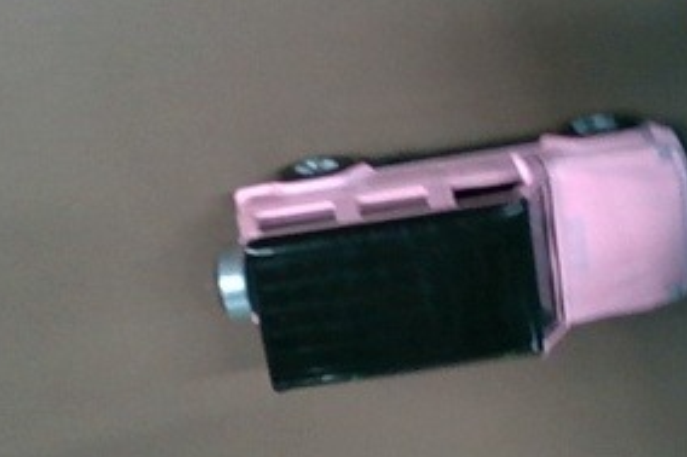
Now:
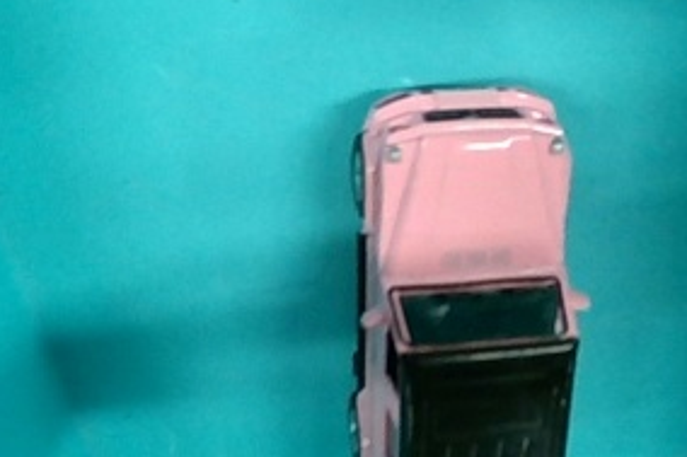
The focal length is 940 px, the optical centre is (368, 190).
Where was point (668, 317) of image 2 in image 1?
out of view
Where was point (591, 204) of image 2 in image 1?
out of view
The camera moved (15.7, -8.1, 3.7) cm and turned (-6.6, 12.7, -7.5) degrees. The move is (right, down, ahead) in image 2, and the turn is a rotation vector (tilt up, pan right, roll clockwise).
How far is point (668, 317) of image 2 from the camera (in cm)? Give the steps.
In image 1: out of view, so can't triangulate
Depth by eye ≈ 28.5 cm
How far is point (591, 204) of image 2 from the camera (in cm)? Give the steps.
In image 1: out of view, so can't triangulate
Depth by eye ≈ 26.5 cm
